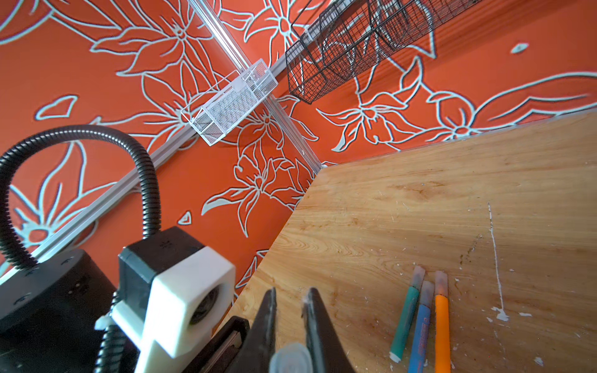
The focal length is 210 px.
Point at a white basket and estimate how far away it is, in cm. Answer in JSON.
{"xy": [220, 114], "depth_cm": 54.3}
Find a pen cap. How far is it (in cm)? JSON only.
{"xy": [440, 275], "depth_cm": 31.6}
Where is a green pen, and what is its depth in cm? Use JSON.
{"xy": [399, 343], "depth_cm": 28.8}
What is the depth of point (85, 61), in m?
0.510
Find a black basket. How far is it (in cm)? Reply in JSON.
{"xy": [328, 47], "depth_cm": 54.9}
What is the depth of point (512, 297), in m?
0.260
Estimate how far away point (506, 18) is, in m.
0.361
